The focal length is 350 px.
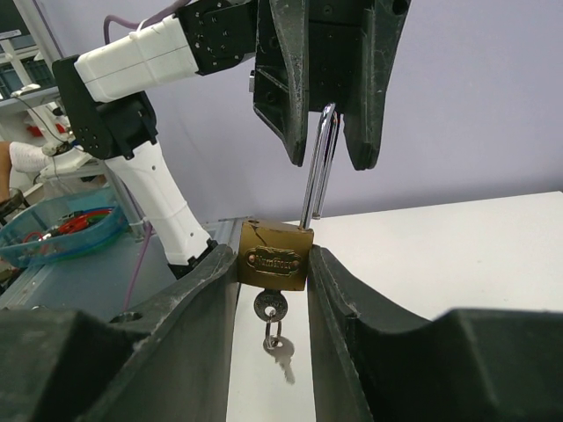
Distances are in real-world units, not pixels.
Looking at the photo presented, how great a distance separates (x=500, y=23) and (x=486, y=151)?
0.253 meters

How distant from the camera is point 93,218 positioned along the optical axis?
98.9cm

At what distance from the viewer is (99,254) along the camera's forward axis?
2.850 ft

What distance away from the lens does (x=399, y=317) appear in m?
0.070

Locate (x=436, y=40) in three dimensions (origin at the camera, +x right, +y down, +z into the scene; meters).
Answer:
(0.290, -0.309, 0.630)

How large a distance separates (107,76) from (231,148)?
408 mm

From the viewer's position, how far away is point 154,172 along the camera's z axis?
48.7cm

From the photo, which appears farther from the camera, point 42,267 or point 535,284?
point 42,267

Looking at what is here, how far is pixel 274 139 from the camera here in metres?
0.765

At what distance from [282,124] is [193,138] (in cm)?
63.7

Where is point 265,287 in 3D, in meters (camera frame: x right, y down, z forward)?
(-0.006, 0.032, 0.139)

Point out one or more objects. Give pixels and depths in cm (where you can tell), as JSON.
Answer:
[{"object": "brass padlock", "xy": [274, 257], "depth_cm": 13.8}, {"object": "blue basket", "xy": [62, 231]}, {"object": "shackle", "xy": [317, 163], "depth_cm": 14.5}]

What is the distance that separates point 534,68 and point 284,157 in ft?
1.681

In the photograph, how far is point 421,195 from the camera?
816mm

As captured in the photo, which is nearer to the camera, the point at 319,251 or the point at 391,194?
the point at 319,251

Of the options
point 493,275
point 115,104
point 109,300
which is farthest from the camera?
point 109,300

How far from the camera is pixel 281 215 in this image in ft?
2.892

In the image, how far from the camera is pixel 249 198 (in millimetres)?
859
